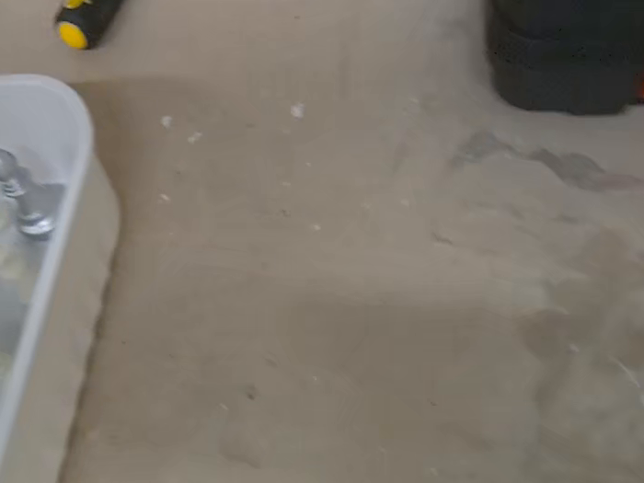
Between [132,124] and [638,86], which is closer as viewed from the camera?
[638,86]

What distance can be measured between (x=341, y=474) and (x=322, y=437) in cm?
1.4

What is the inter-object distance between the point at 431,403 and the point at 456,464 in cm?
2.1

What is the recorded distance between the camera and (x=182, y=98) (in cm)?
33.5

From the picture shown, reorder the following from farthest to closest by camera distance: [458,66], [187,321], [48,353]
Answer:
[458,66] → [187,321] → [48,353]

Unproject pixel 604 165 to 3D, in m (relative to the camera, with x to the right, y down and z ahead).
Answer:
(0.111, -0.029, 0.288)

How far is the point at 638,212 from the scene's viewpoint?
0.907 ft

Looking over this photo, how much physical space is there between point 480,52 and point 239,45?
12.4 cm

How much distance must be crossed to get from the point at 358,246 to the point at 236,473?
0.103m

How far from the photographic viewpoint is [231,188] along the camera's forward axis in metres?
0.302

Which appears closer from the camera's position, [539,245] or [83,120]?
[83,120]

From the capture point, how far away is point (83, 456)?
247mm

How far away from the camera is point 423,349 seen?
25.7cm

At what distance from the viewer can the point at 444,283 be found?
0.269 m

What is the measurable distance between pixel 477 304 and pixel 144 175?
168 mm

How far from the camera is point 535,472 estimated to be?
0.234 meters

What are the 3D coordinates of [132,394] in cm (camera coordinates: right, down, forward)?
(-8.3, 6.2, 25.8)

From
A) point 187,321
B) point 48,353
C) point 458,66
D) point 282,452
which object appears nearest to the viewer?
point 48,353

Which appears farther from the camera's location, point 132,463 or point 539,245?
point 539,245

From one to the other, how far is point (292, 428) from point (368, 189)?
0.107 meters

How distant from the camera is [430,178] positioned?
29.3cm

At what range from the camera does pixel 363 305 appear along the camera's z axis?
0.268 m

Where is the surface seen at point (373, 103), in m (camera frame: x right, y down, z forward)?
(0.022, -0.063, 0.317)
